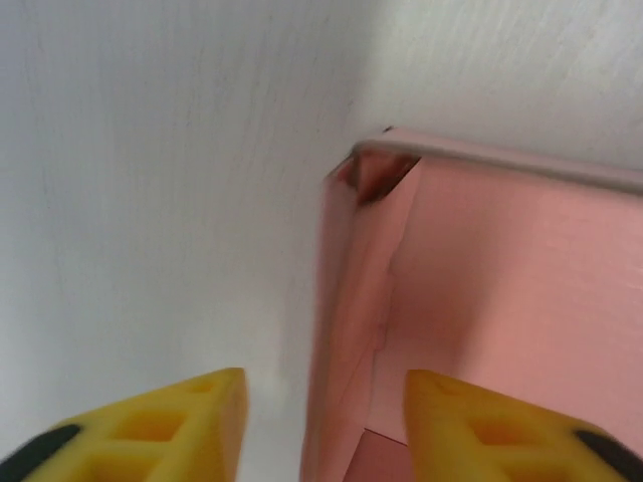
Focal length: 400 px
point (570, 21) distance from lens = 6.7 cm
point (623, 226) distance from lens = 7.6 cm
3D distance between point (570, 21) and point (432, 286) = 6.0 cm
